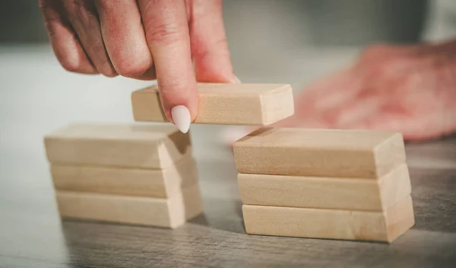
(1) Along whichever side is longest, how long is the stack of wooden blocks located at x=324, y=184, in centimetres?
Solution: 7.7 cm
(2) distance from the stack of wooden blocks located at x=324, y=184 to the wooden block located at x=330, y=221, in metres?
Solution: 0.018 m
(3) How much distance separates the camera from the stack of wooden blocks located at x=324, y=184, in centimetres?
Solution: 41.1 cm
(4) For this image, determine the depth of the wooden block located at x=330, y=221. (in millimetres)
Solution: 416 mm
